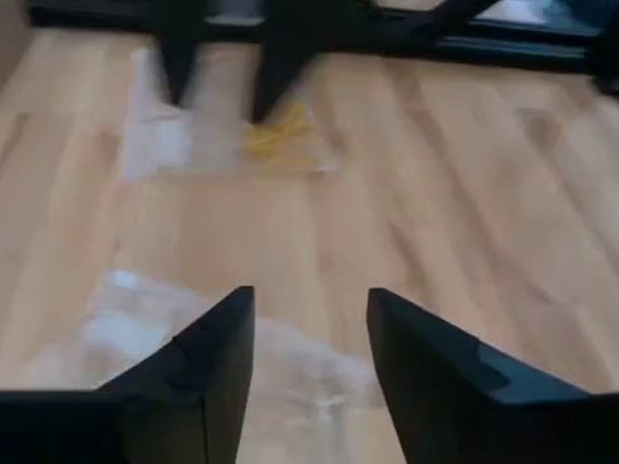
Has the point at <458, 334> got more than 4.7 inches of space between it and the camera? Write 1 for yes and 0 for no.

0

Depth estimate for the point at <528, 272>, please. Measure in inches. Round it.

12 inches

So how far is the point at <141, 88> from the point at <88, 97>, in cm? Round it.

4 centimeters

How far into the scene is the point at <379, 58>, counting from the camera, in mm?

447 millimeters

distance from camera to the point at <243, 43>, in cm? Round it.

41 centimeters

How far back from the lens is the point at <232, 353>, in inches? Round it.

3 inches

